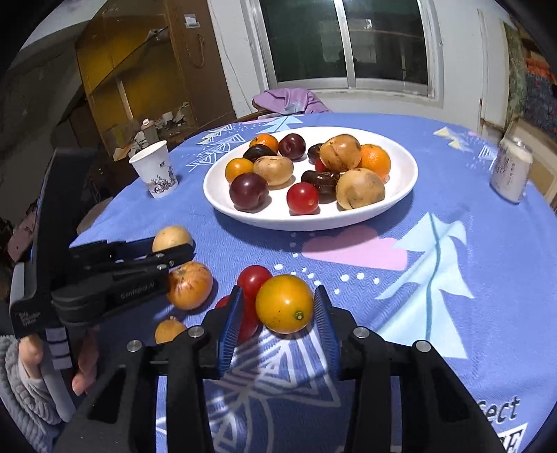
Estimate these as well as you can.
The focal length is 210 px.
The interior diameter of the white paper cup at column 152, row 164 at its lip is 6.4 cm.
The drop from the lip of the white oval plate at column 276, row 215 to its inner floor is 3.2 cm.
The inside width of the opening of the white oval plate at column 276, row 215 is 24.6 cm.
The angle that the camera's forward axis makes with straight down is 50 deg.
